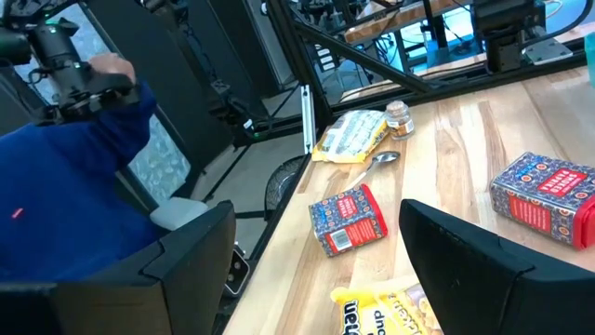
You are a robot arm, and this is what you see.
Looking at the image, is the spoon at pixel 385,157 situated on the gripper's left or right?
right
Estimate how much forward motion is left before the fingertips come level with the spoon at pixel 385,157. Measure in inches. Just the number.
14.7
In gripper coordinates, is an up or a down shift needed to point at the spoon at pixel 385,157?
down
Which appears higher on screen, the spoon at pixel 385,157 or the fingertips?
the spoon at pixel 385,157
